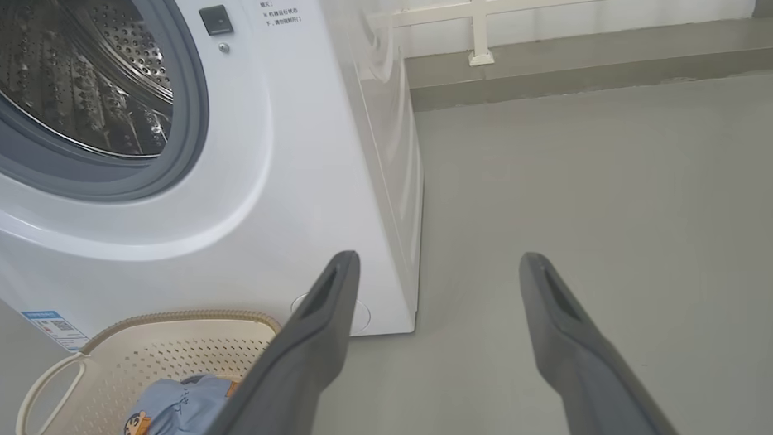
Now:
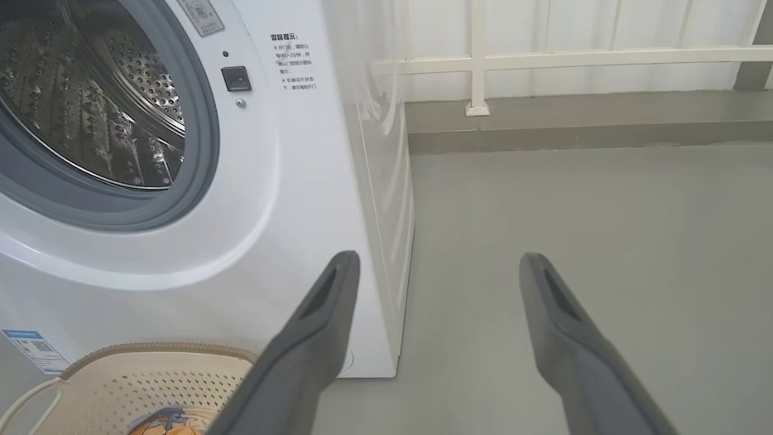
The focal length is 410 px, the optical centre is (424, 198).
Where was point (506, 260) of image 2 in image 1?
[521, 209]
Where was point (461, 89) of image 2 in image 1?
[462, 39]
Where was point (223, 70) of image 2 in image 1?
[202, 12]
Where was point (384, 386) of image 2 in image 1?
[403, 342]
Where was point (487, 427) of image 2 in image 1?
[511, 373]
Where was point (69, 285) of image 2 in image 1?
[77, 261]
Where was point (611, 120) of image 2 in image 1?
[623, 59]
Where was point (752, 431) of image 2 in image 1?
out of view
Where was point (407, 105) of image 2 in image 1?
[407, 60]
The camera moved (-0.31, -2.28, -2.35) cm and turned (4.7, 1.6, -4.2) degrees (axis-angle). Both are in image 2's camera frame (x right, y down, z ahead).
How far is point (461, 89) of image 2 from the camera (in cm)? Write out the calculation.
In image 1: (462, 39)
Lens distortion: small
Corrected for the turn = (462, 39) rotated by (-4.7, -1.6, 4.2) degrees = (460, 80)
Parallax in y = 80 - 89 = -9 px, too small to triangulate
Estimated depth ≈ 118.3 cm
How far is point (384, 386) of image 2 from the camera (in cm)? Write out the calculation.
In image 1: (403, 342)
Lens distortion: small
Corrected for the turn = (403, 342) rotated by (-4.7, -1.6, 4.2) degrees = (378, 379)
Parallax in y = 379 - 386 = -7 px, too small to triangulate
Estimated depth ≈ 57.4 cm
